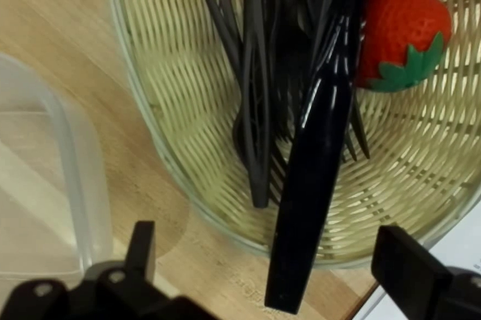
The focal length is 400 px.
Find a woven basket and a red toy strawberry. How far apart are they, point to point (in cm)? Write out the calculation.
Woven basket: at (441, 126), depth ≈ 18.9 cm
Red toy strawberry: at (408, 30), depth ≈ 16.1 cm
Gap across the image ≈ 4.6 cm
Depth gap = 18.9 - 16.1 = 2.8 cm
Straight-line distance = √(gap across the image² + depth gap²) = √(4.6² + 2.8²) = 5.4 cm
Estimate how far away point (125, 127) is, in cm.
24.1
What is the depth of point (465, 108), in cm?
18.2
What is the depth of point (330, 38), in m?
0.163
